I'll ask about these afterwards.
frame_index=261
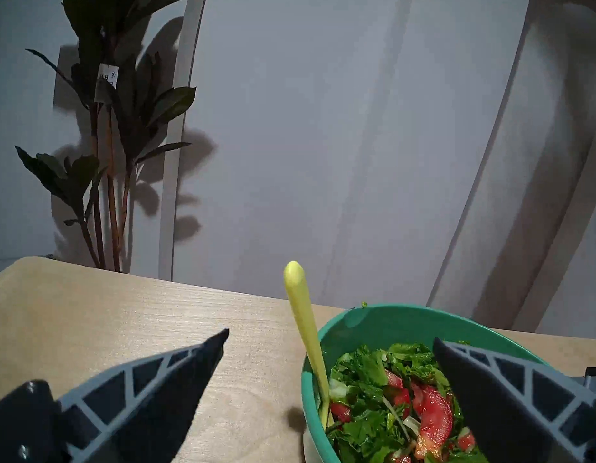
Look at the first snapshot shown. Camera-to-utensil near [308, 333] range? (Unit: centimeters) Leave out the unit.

18

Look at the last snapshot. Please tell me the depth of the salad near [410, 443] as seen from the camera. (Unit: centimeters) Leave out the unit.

19

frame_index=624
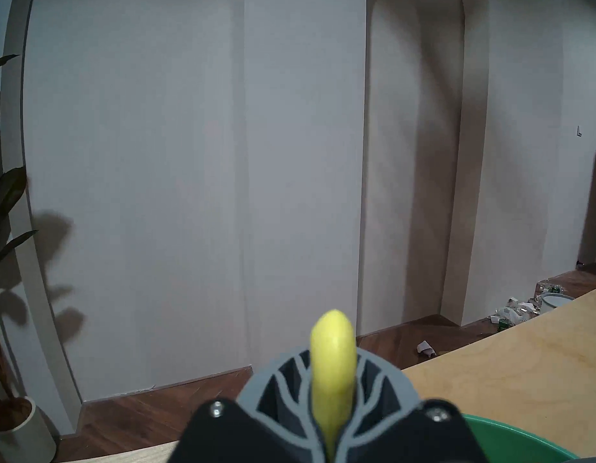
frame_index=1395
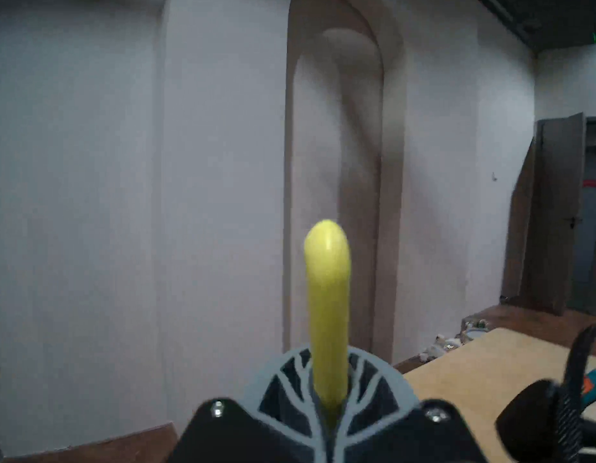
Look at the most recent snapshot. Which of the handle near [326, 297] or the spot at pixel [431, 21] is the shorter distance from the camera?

handle near [326, 297]

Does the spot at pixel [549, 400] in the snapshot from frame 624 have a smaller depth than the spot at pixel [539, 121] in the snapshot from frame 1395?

yes

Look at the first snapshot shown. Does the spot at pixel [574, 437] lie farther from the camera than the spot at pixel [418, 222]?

no

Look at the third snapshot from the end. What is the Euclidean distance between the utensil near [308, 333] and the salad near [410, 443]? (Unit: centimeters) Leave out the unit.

11

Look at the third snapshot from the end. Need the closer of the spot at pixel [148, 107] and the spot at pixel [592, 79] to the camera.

spot at pixel [148, 107]

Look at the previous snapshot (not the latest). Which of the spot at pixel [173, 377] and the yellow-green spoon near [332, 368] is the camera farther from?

spot at pixel [173, 377]

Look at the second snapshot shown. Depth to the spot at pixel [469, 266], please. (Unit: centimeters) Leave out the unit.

174

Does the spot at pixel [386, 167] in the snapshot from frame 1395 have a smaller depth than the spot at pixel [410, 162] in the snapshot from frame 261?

no

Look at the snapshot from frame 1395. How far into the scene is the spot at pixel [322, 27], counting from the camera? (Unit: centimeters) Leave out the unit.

167

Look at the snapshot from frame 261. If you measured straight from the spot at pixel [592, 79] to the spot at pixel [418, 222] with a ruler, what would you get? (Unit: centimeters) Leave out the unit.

133

